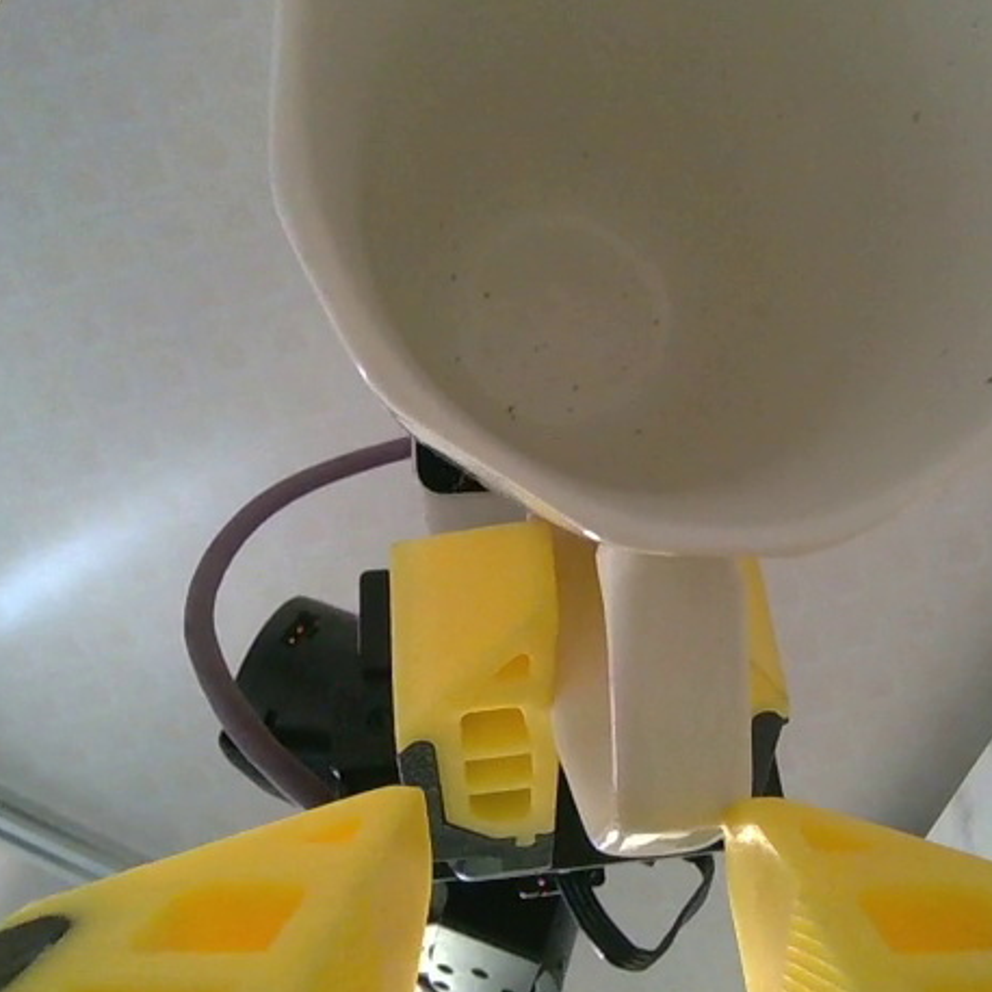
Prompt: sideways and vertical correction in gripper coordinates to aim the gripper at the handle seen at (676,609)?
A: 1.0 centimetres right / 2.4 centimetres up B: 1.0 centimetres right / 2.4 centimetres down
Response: A

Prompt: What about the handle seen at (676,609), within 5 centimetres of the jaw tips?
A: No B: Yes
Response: B

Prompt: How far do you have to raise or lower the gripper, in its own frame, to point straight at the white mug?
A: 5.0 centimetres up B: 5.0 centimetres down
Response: A

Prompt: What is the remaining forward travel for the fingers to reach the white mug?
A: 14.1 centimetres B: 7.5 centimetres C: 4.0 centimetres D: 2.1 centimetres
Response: B

